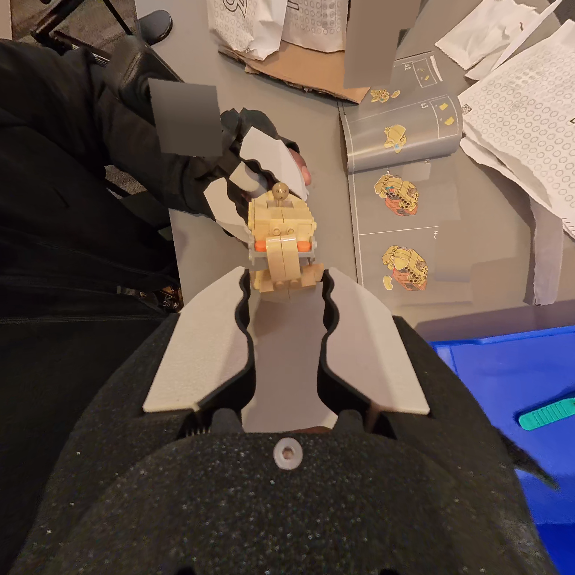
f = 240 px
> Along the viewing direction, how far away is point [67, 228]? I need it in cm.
Roughly 26.9 cm from the viewpoint.
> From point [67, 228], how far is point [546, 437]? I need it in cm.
Around 55.7 cm.
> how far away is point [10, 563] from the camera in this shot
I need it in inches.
Maybe 6.9 in.
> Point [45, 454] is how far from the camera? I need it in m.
Approximately 0.200 m.
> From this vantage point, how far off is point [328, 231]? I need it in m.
Around 0.322 m.
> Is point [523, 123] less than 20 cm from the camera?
nope
